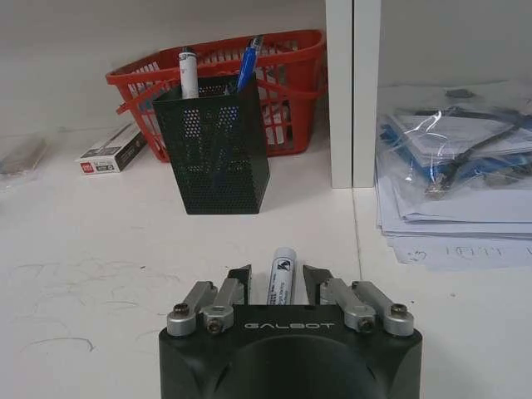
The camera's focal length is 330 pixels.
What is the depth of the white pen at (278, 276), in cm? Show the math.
Physical span ≈ 1.5 cm
Endpoints: (270, 275), (293, 278)
Span in pixels = √((293 − 270)² + (278 − 275)²) = 23 px
Depth = focal length × physical span / span in pixels = 330 × 1.5 / 23 = 21.5 cm
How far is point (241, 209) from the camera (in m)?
0.301
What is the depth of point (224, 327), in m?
0.118
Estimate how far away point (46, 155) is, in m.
0.525
